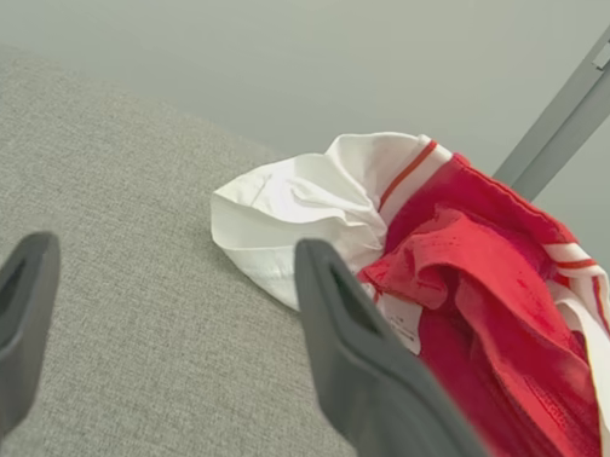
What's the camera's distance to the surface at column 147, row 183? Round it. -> 13 inches
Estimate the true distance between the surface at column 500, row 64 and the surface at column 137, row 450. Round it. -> 24 inches
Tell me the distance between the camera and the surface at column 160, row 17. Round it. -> 25 inches
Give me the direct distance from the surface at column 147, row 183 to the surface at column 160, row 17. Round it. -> 14 inches
